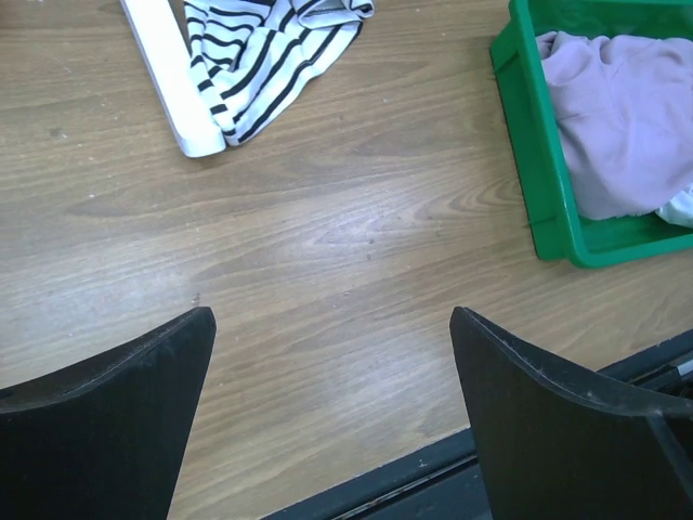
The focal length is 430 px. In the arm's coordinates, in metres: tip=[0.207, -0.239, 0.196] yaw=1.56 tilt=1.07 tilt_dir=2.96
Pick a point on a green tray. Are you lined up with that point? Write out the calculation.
Green tray: pixel (564, 235)
Where the gripper would land if it went straight down: (268, 329)
Error right in the picture ≈ 0.231 m
Error up in the picture ≈ 0.076 m
Picture right, in the arm's axes = (cos(yaw), sin(yaw)) = (cos(1.56), sin(1.56)) = (0.011, 1.000)
Picture up, in the arm's axes = (-sin(yaw), cos(yaw)) = (-1.000, 0.011)
Move = error right × picture right + error up × picture up = 0.231 × (0.011, 1.000) + 0.076 × (-1.000, 0.011) = (-0.073, 0.232) m
Target = tip + move = (0.207, -0.239) + (-0.073, 0.232) = (0.134, -0.007) m
Distance to move = √((-0.073)² + 0.232²) = 0.243 m
Lined up (within 0.02 m)? 0.243 ≥ 0.02, so no
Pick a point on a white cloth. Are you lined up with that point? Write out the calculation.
White cloth: pixel (256, 49)
Where the gripper would land if it went straight down: (268, 329)
Error right in the picture ≈ -0.020 m
Error up in the picture ≈ 0.212 m
Picture right, in the arm's axes = (cos(yaw), sin(yaw)) = (cos(1.56), sin(1.56)) = (0.011, 1.000)
Picture up, in the arm's axes = (-sin(yaw), cos(yaw)) = (-1.000, 0.011)
Move = error right × picture right + error up × picture up = -0.020 × (0.011, 1.000) + 0.212 × (-1.000, 0.011) = (-0.212, -0.018) m
Target = tip + move = (0.207, -0.239) + (-0.212, -0.018) = (-0.005, -0.257) m
Distance to move = √((-0.212)² + (-0.018)²) = 0.213 m
Lined up (within 0.02 m)? 0.213 ≥ 0.02, so no
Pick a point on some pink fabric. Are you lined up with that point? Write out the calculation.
Pink fabric: pixel (622, 89)
Where the gripper would land if it went straight down: (268, 329)
Error right in the picture ≈ 0.318 m
Error up in the picture ≈ 0.225 m
Picture right, in the arm's axes = (cos(yaw), sin(yaw)) = (cos(1.56), sin(1.56)) = (0.011, 1.000)
Picture up, in the arm's axes = (-sin(yaw), cos(yaw)) = (-1.000, 0.011)
Move = error right × picture right + error up × picture up = 0.318 × (0.011, 1.000) + 0.225 × (-1.000, 0.011) = (-0.222, 0.320) m
Target = tip + move = (0.207, -0.239) + (-0.222, 0.320) = (-0.015, 0.081) m
Distance to move = √((-0.222)² + 0.320²) = 0.389 m
Lined up (within 0.02 m)? 0.389 ≥ 0.02, so no
